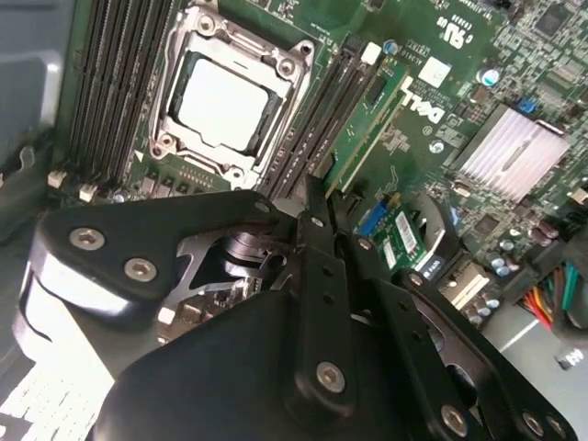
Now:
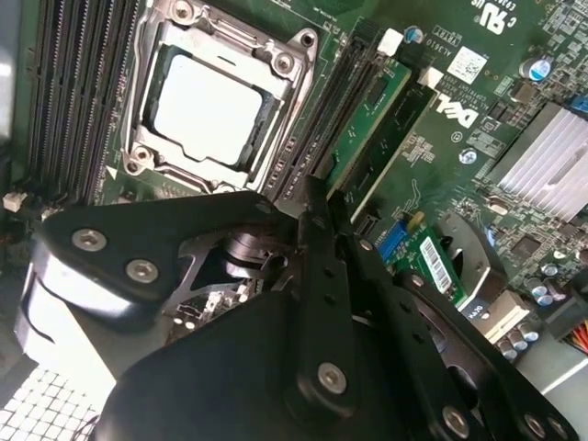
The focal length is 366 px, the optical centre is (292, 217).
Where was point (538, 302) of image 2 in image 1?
[498, 273]
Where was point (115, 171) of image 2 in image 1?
[141, 155]
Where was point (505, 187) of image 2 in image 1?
[466, 172]
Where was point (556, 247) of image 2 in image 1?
[511, 225]
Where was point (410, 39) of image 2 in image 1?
[387, 51]
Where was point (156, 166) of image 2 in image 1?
[178, 151]
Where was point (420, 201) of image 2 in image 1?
[398, 184]
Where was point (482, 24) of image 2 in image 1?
[446, 40]
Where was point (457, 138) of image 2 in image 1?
[427, 131]
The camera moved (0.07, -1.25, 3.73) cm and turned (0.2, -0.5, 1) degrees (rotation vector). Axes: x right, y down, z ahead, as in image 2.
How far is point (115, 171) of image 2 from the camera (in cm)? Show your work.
Same point in image 1: (141, 155)
Lens distortion: small
Without the rotation = (141, 155) rotated by (-0.2, 0.5, -1) degrees = (144, 159)
Parallax in x = 144 - 115 = 29 px
Pixels from centre = 144 - 292 = -148 px
Depth = (focal length * move right - pixels from centre * move ahead) / parallax = (366 * 0.07 - (-148) * 3.73) / 29 = (25.62 - (-552.04)) / 29 = 577.66 / 29 = 19.9 cm
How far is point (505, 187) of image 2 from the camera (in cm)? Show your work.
Same point in image 1: (466, 172)
Lens distortion: small
Without the rotation = (466, 172) rotated by (-0.2, 0.5, -1) degrees = (469, 170)
Parallax in x = 469 - 505 = -36 px
Pixels from centre = 469 - 292 = 177 px
Depth = (focal length * move right - pixels from centre * move ahead) / parallax = (366 * 0.07 - 177 * 3.73) / (-36) = (25.62 - 660.21) / (-36) = -634.59 / (-36) = 17.6 cm
